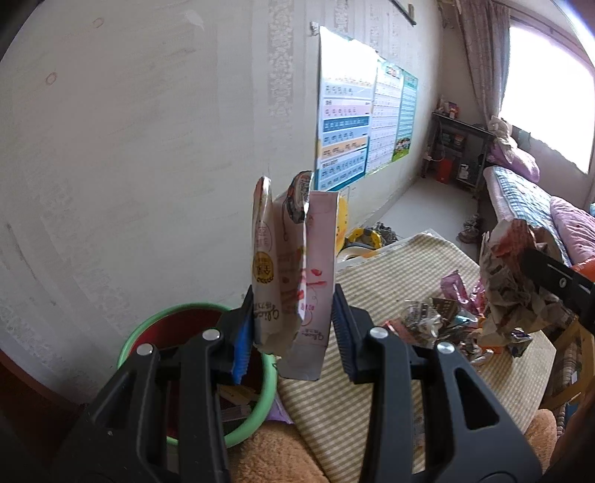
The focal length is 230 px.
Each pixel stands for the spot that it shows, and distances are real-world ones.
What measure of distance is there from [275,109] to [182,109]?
232mm

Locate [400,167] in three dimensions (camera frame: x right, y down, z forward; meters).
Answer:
(0.741, -0.472, 1.456)

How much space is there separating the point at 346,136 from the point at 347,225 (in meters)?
0.457

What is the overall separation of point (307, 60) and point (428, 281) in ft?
2.006

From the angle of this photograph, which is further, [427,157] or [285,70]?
[427,157]

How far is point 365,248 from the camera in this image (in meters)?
0.951

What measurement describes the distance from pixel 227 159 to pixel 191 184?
0.310 ft

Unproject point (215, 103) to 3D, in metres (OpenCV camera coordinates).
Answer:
(-0.155, -0.249, 0.367)

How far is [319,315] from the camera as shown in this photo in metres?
0.104

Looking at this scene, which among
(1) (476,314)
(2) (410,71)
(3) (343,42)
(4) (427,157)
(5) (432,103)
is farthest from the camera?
(4) (427,157)

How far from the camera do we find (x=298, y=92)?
1.677 ft

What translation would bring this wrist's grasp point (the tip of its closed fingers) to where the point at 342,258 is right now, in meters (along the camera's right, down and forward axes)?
(0.186, 0.061, 0.768)

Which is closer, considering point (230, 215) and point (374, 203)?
point (230, 215)

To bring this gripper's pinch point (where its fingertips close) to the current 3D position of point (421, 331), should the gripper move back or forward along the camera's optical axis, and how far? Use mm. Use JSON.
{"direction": "forward", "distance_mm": 148}

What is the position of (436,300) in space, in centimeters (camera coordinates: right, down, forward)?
(24.9, 11.8, 33.9)

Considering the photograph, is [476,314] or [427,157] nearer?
[476,314]

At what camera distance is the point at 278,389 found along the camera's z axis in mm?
264

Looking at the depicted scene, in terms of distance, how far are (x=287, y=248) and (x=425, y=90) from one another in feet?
6.573

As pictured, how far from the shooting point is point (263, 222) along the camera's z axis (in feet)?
0.351

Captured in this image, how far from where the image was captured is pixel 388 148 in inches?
44.58

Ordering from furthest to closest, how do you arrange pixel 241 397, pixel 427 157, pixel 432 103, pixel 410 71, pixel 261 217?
pixel 427 157
pixel 432 103
pixel 410 71
pixel 241 397
pixel 261 217

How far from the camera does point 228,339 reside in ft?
0.248

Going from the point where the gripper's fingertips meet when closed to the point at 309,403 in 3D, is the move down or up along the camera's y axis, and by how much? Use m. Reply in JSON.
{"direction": "down", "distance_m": 0.191}

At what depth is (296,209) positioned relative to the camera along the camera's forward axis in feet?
0.338

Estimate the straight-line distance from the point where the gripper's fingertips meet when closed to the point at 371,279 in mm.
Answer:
339

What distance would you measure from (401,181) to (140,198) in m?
1.719

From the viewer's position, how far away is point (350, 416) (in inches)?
8.81
